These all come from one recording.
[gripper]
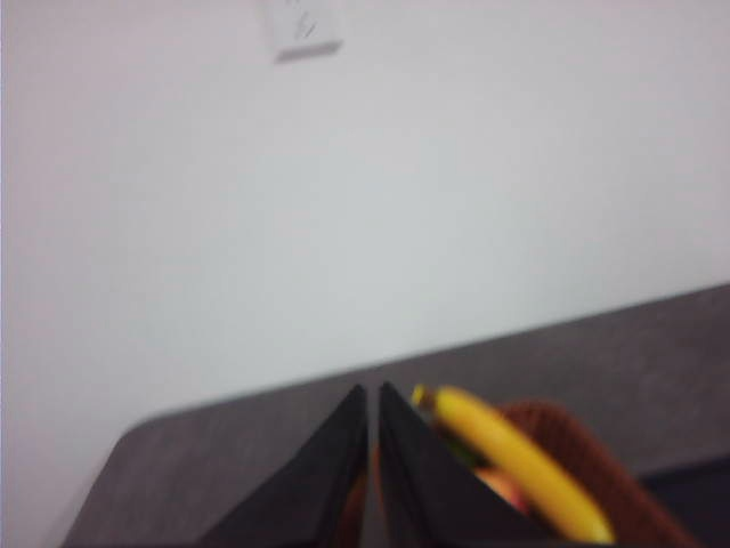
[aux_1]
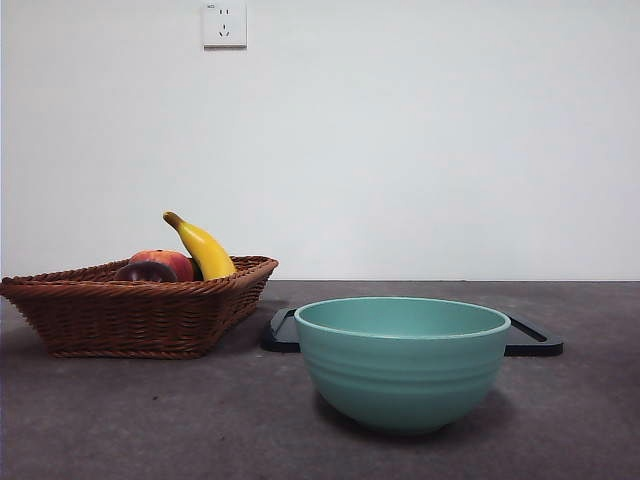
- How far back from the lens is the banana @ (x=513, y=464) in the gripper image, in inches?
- 17.8 inches
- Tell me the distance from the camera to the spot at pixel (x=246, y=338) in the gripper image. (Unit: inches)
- 29.7 inches
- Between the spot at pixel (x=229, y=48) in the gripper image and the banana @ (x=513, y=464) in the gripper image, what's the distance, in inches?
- 23.0 inches
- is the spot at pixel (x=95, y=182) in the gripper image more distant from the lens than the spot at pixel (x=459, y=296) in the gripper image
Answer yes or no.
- no
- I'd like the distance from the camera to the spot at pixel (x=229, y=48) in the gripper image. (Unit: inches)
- 26.1 inches
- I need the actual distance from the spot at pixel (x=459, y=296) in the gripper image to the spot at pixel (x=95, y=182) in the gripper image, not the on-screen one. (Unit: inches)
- 20.8 inches
